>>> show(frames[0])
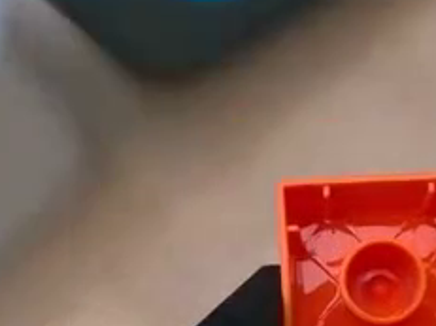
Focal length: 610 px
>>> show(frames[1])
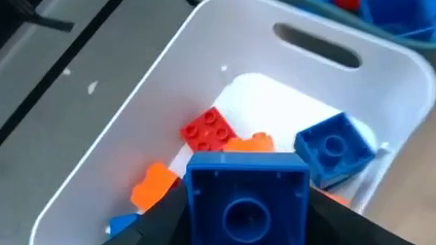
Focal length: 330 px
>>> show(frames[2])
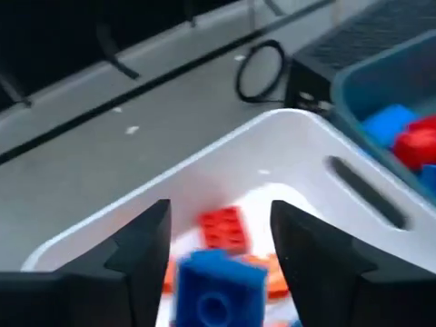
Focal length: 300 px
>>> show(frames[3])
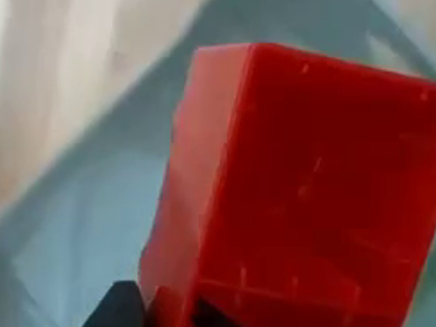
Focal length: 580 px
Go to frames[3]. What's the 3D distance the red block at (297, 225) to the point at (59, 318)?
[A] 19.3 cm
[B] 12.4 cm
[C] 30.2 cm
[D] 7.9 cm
A
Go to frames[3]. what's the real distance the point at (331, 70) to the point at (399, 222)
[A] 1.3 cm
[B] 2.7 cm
B
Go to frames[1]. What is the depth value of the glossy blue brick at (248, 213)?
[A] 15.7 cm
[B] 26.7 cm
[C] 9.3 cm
C
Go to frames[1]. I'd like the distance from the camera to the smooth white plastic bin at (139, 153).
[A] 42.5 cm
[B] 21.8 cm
B
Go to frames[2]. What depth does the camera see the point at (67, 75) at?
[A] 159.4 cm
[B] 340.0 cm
A
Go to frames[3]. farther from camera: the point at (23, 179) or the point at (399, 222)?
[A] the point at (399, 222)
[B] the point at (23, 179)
B
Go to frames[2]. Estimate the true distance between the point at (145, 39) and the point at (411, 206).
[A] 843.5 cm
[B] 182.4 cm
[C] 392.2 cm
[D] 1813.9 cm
B
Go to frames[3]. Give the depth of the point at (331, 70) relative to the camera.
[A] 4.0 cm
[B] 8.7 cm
B
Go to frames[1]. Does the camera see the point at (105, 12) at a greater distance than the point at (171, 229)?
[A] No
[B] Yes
B
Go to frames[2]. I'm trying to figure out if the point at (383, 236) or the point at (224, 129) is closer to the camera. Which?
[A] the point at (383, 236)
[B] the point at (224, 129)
A
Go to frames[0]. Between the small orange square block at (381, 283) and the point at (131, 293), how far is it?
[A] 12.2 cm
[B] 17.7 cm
A
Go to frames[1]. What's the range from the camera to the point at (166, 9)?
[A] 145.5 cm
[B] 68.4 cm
A
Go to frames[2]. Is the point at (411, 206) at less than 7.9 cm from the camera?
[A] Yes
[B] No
B
